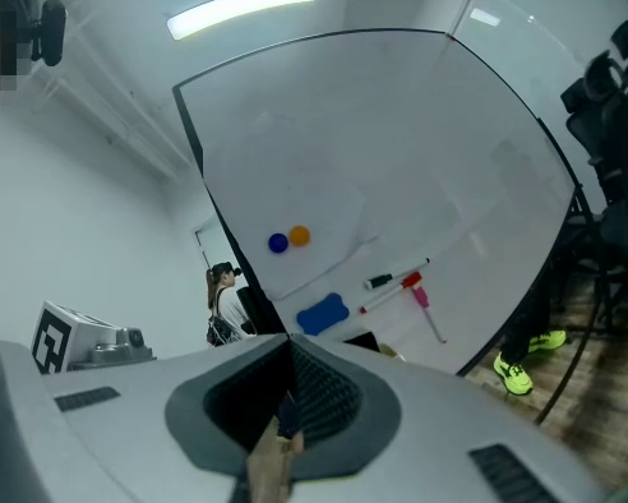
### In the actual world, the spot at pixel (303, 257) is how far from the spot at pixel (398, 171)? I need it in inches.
about 9.3 inches

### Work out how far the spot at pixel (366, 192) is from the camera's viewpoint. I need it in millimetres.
about 317 millimetres

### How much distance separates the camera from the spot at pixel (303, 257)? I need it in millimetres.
about 291 millimetres

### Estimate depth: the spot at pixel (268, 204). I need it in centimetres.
about 29.9 centimetres

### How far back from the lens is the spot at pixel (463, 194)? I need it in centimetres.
about 33.6 centimetres

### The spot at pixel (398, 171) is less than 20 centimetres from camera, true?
no

